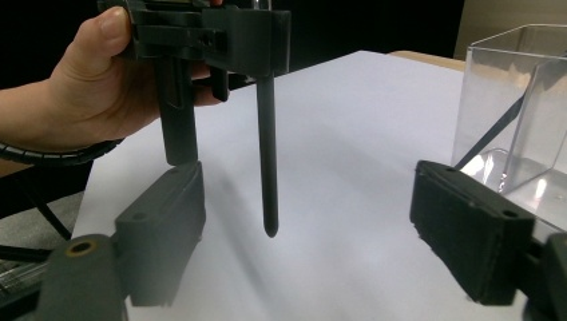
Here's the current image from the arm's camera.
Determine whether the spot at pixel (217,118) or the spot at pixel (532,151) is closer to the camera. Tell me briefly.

The spot at pixel (532,151), it seems.

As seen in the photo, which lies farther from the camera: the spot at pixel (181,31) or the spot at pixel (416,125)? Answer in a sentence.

It would be the spot at pixel (416,125).

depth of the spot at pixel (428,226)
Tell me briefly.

Close to 91 mm.

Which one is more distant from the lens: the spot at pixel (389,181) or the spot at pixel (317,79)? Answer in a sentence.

The spot at pixel (317,79), it's more distant.

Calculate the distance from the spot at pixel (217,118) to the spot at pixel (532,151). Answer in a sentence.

The distance is about 348 mm.

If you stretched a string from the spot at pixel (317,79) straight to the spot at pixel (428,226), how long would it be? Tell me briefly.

Roughly 422 mm.

